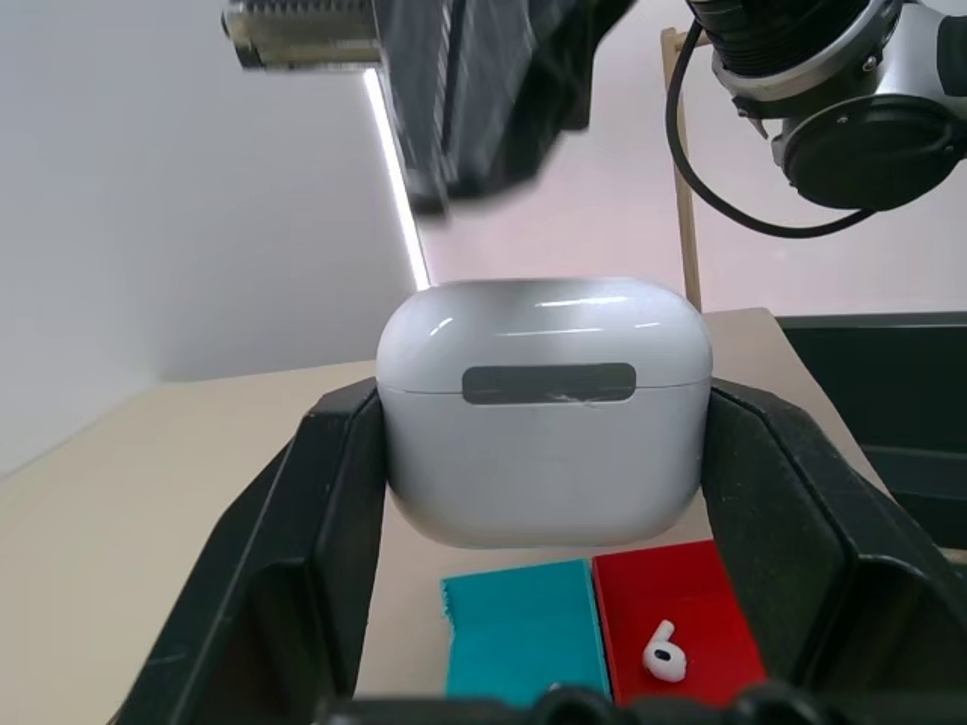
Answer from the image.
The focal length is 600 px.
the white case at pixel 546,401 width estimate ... 4.8 centimeters.
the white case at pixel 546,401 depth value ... 8.6 centimeters.
